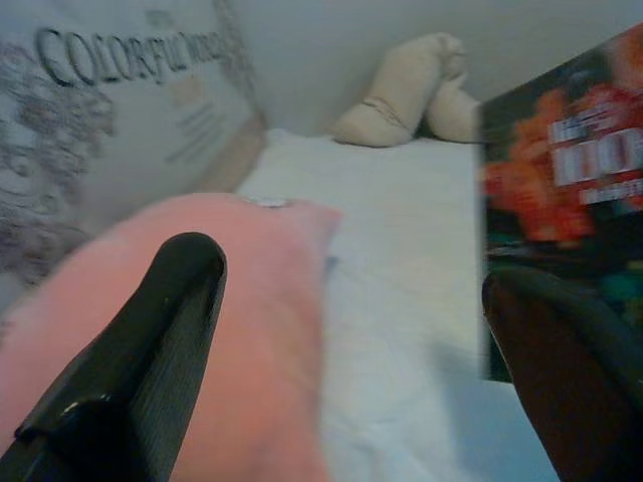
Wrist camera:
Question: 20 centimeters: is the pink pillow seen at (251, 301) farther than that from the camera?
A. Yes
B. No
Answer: A

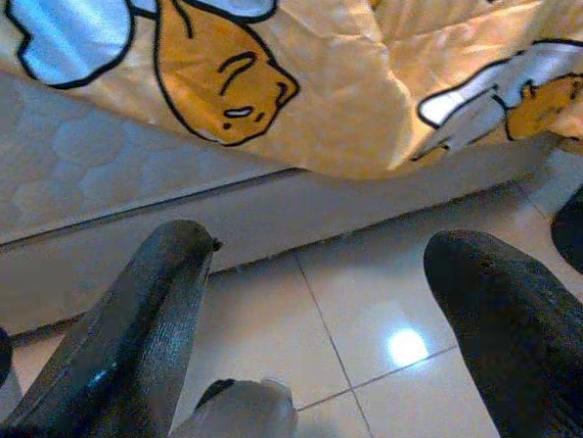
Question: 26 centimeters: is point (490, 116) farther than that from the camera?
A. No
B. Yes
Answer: B

